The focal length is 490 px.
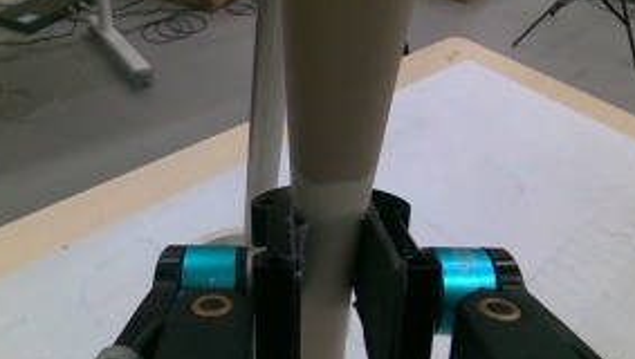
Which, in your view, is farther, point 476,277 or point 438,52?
point 438,52

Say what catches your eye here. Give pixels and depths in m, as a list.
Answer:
- handle (326, 263): 0.092 m

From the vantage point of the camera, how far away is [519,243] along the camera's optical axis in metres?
0.455

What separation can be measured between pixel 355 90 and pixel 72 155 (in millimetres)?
1521

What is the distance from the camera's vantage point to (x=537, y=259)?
17.36 inches

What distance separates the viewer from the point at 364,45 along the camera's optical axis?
73mm

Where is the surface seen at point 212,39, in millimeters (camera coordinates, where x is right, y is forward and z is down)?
(-450, 2070, -593)

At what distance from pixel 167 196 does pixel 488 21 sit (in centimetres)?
259.4

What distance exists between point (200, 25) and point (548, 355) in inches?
89.50

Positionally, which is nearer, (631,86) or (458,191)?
(458,191)

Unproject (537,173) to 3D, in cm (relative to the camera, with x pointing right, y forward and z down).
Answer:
(23.4, 54.1, -0.5)

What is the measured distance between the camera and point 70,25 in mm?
2001

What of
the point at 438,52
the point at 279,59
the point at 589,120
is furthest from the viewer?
the point at 438,52

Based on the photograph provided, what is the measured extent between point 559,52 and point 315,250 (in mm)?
2715

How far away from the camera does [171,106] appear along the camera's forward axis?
1.661 meters

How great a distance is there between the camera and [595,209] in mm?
508

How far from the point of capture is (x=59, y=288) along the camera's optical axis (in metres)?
0.348

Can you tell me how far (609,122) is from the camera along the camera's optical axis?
67.3 cm
